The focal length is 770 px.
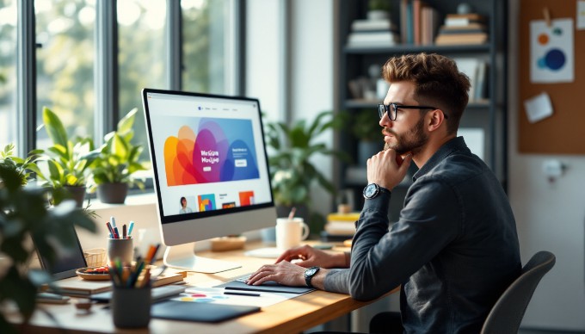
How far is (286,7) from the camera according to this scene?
434 centimetres

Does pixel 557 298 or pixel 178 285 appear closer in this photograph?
pixel 178 285

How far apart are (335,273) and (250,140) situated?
0.79 metres

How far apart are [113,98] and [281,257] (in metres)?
1.20

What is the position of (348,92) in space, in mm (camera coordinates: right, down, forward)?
(331, -437, 4512)

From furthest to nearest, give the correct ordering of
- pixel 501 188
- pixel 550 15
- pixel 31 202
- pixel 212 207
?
pixel 550 15, pixel 212 207, pixel 501 188, pixel 31 202

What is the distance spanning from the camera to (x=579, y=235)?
4.37 m

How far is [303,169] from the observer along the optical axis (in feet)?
13.4

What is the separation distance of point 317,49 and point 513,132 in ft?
4.07

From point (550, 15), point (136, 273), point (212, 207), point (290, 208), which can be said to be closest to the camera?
point (136, 273)

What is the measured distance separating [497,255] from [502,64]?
8.75ft

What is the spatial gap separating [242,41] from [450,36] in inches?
44.9

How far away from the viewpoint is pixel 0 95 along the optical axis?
3.74 metres

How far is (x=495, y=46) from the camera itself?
13.4ft

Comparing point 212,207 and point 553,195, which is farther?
point 553,195

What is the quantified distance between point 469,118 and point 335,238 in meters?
1.71

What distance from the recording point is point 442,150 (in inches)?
83.1

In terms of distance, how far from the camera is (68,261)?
218cm

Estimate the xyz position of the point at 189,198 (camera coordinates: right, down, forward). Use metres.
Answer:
(-0.31, 0.10, 2.33)

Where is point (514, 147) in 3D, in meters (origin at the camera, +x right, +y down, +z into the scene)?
(1.29, -0.11, 4.46)

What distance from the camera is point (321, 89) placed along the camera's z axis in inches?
171

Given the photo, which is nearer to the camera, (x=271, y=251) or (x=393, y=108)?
(x=393, y=108)

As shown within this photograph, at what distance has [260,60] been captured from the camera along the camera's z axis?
4324 mm
